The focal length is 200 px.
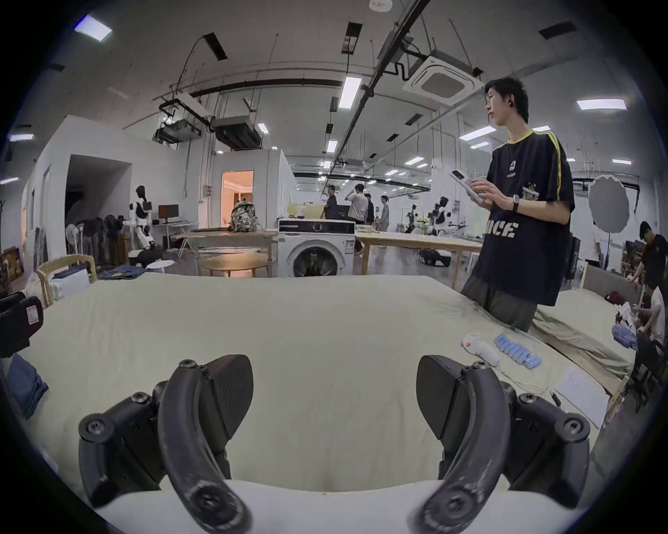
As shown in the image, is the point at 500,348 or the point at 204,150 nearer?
the point at 500,348

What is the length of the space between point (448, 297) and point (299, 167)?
8.395 meters

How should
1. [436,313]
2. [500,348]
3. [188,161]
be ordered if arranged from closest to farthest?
[500,348] → [436,313] → [188,161]

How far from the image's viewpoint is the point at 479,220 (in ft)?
13.574

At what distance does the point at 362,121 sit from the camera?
635.6cm

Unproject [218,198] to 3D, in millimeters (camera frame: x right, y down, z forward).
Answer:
(-3746, -2232, 5470)

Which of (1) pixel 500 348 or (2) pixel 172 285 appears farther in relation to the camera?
(2) pixel 172 285

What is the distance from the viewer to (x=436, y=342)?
1.570ft

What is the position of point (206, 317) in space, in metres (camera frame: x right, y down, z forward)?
(-0.404, 0.161, 0.532)

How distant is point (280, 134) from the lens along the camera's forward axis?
270.67 inches

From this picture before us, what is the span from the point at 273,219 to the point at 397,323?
6030 millimetres

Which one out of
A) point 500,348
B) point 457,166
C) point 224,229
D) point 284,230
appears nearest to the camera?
point 500,348

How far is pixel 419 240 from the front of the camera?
61.39 inches

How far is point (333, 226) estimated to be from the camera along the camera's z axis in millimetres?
1449

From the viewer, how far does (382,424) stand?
254 millimetres

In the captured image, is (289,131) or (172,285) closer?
(172,285)

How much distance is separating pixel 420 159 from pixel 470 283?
751.0cm

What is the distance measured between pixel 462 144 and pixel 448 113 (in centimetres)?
171.4

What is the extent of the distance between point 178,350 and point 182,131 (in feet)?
20.179

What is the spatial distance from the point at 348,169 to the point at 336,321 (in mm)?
8387

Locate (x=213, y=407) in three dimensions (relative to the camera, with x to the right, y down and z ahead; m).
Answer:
(-0.058, 0.068, 0.068)

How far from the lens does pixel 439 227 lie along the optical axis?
384.5 cm

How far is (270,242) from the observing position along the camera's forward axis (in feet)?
5.155
